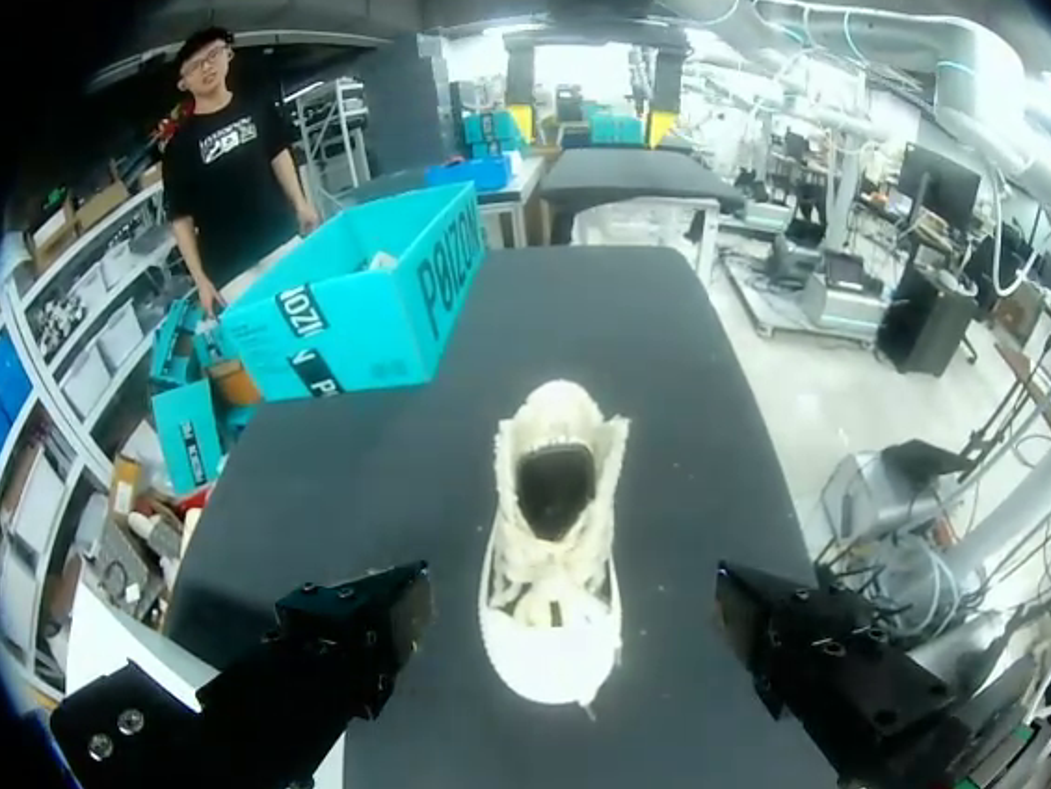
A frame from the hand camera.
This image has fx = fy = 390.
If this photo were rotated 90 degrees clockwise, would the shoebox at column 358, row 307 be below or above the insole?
above
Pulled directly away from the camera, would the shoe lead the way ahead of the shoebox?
no
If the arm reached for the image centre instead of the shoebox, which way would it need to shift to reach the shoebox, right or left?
left
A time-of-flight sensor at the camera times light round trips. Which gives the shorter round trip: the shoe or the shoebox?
the shoe
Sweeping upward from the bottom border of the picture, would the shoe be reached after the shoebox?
no
